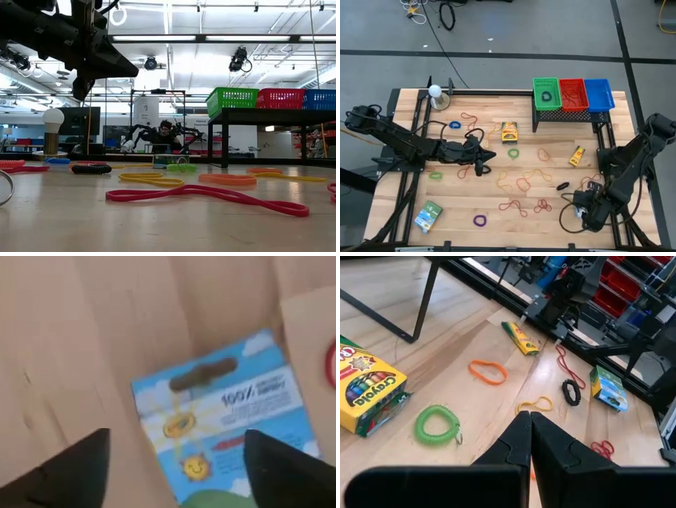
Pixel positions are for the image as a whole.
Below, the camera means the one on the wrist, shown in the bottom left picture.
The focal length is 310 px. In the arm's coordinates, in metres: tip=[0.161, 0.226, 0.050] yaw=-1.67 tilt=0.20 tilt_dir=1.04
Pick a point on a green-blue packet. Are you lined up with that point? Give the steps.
Green-blue packet: pixel (234, 405)
Spot straight below the gripper: (190, 406)
Offset right in the image ≈ 0.020 m
Offset up in the image ≈ 0.002 m
Image right, in the arm's axes = (cos(yaw), sin(yaw)) = (cos(-1.67), sin(-1.67)) = (-0.099, -0.995)
Image up, in the arm's axes = (-sin(yaw), cos(yaw)) = (0.995, -0.099)
Move = offset right × image right + offset up × image up = 0.020 × (-0.099, -0.995) + 0.002 × (0.995, -0.099) = (0.000, -0.020) m
Goal = tip + move = (0.161, 0.226) + (0.000, -0.020) = (0.161, 0.206) m
Distance to move = √(0.000² + (-0.020)²) = 0.02000 m
Lined up (within 0.02 m)? 0.02000 ≥ 0.02, so no
